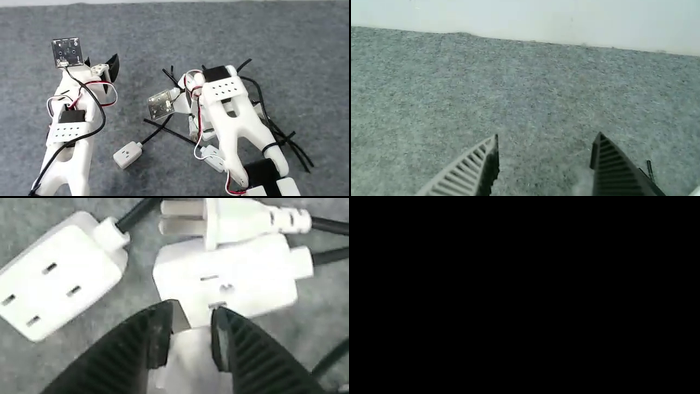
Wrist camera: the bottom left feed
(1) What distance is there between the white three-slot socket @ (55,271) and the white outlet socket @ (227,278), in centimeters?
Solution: Best guess: 6.1 cm.
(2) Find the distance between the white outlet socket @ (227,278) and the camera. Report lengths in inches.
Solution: Estimated at 6.0 in.
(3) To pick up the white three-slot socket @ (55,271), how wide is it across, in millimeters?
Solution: Close to 30 mm.
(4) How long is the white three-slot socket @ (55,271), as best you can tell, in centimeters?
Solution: Roughly 5.4 cm at its longest.
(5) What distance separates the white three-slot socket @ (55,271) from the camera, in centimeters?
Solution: 14.9 cm from the camera.
